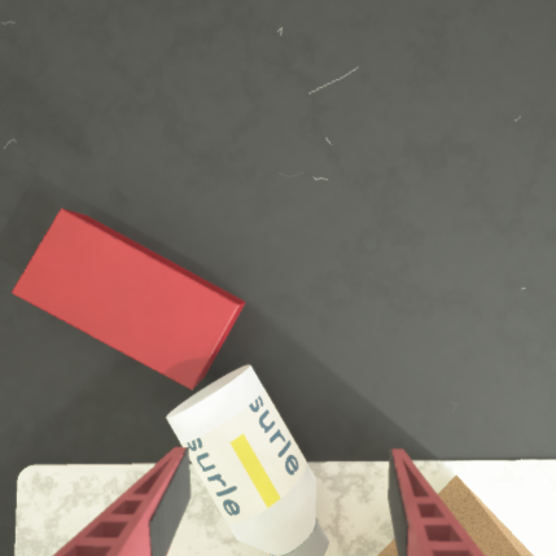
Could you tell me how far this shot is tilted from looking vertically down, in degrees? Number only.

3

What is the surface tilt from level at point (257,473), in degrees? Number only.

15

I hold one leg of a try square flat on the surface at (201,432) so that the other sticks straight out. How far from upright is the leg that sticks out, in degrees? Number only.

16

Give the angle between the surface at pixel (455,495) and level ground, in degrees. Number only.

90

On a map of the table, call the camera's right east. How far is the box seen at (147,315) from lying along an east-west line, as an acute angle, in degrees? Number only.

29

